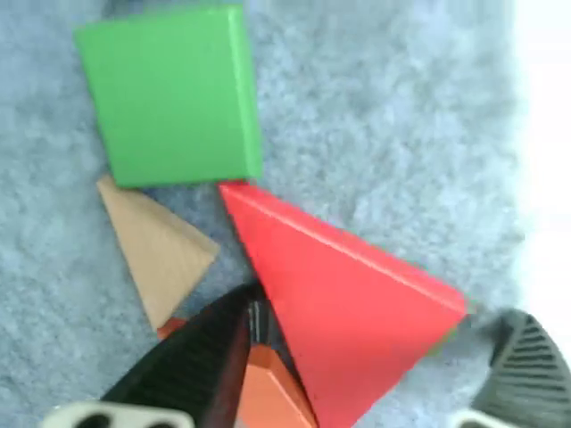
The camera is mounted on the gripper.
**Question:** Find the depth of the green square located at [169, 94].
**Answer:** 8.4 cm

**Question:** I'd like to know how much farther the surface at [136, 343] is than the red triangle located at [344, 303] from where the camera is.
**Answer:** 3.5 cm

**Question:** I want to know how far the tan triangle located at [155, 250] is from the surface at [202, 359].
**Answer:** 3.1 cm

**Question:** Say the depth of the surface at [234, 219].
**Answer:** 9.5 cm

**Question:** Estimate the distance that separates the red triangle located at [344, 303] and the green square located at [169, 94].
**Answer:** 6.2 cm

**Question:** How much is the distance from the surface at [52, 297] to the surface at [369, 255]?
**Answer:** 10.4 cm

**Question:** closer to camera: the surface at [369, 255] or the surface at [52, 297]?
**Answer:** The surface at [369, 255]

